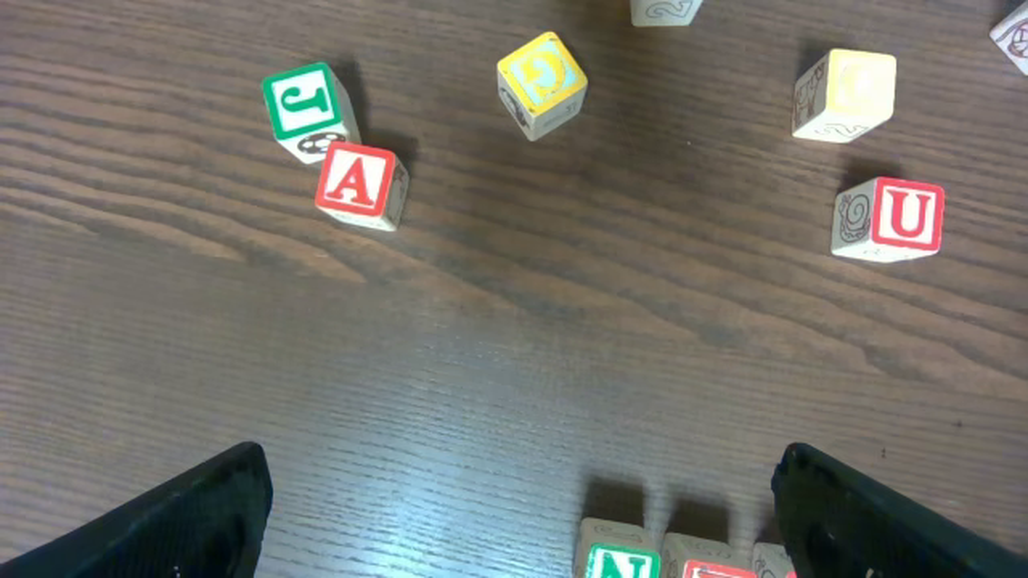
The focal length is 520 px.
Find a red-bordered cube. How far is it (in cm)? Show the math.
Location: (365, 179)
Edges: (322, 177), (405, 194)
Apparent span = sqrt((405 - 322)**2 + (194 - 177)**2) = 85 px
Real span ~ 3.7 cm
Distance = focal length * real span / apparent span = 520 * 3.7 / 85 = 22.6 cm
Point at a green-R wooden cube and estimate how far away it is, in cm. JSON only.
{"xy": [305, 93], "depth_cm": 22.6}
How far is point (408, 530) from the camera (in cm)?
24.2
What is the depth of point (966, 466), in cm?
24.3
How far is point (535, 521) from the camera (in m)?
0.242
